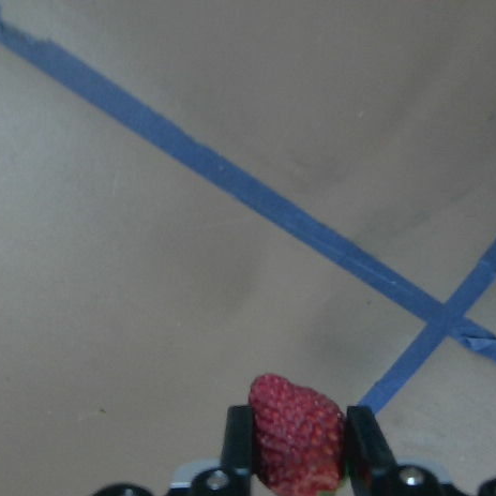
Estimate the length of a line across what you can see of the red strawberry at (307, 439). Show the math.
True size ≈ 2.4 cm
Opposite edges: (256, 440), (342, 439)
Size in the image = sqrt((342 - 256)^2 + (440 - 439)^2) = 86 px
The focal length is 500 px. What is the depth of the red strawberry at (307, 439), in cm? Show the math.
Depth = focal length * true size / size in the image = 500 * 2.4 / 86 = 14.0 cm
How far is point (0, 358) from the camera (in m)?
0.195
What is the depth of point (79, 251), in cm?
18.2
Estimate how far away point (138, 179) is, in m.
0.174
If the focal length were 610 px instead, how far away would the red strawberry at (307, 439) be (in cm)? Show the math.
Depth = focal length * true size / size in the image = 610 * 2.4 / 86 = 17.0 cm
